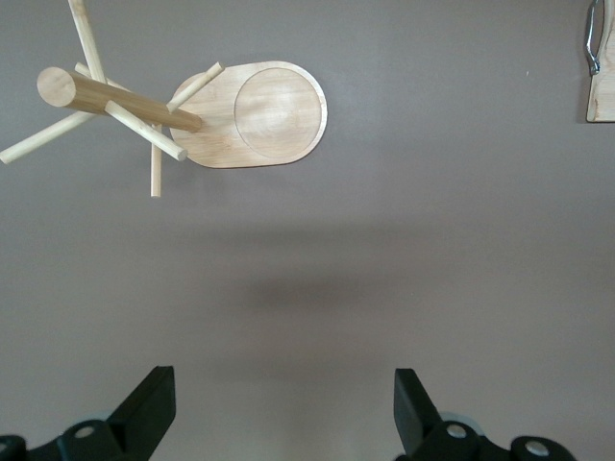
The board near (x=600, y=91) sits 19.3 inches from the camera.
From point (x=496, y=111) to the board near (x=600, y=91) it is 5.2 inches.
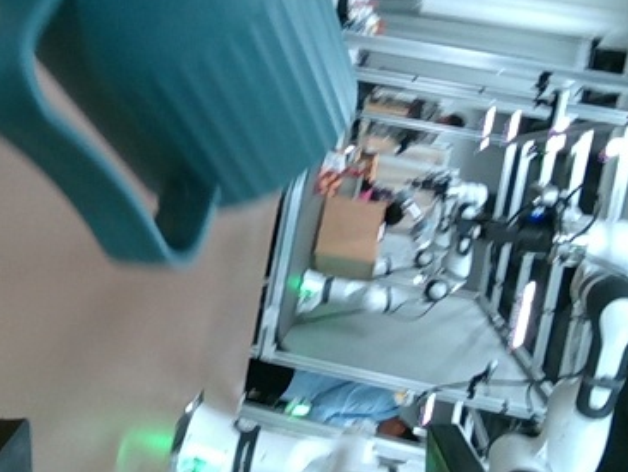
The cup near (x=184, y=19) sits 5.4 inches from the camera.
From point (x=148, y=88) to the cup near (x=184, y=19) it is 0.8 inches.
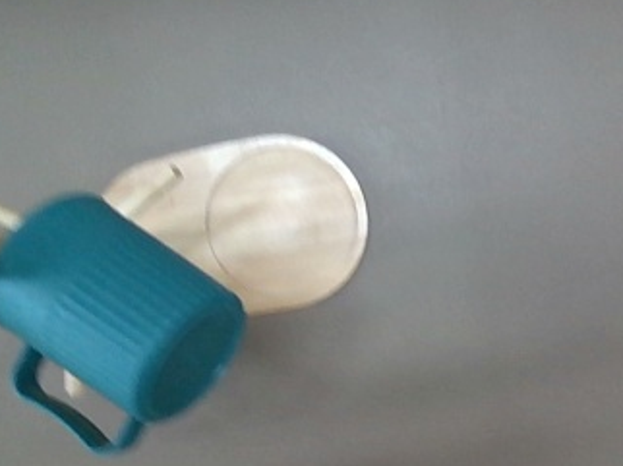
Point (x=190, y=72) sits 24.5 inches from the camera.
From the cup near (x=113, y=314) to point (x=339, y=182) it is 11.1 inches.
